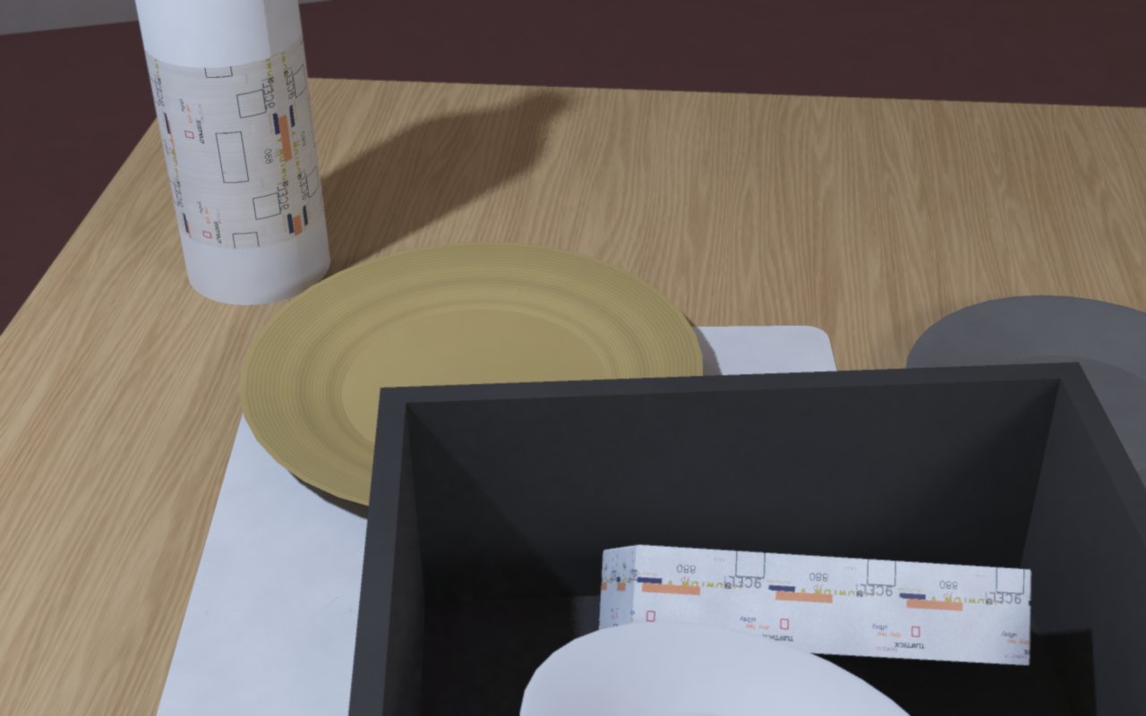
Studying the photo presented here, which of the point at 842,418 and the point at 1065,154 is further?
the point at 1065,154

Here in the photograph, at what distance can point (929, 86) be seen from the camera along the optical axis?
3.130m

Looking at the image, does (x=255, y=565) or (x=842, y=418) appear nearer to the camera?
(x=842, y=418)

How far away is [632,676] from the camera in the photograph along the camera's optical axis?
55.2 cm

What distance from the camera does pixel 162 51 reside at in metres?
0.836

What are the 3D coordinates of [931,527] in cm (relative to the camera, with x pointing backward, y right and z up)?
(-69.8, 16.3, -7.7)

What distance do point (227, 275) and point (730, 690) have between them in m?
0.470

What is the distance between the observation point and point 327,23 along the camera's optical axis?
3426 millimetres

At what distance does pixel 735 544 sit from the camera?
0.699 meters

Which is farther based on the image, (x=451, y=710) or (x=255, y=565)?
(x=255, y=565)

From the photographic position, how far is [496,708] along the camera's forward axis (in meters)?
0.660

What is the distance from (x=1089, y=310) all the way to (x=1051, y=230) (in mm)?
116

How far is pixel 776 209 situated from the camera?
3.301ft

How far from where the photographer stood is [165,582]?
0.731 m

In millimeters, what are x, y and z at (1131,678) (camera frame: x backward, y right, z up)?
(-585, 213, -122)

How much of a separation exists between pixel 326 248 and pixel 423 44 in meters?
2.466

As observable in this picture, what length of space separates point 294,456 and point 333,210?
0.909 ft
